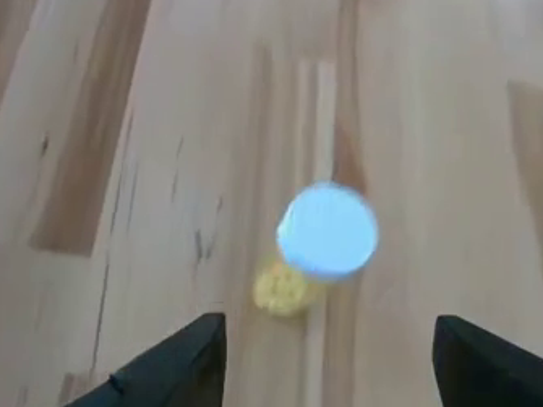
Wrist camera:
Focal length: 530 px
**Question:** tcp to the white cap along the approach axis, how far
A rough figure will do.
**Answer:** Approximately 4 cm

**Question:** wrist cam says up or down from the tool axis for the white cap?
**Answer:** Up

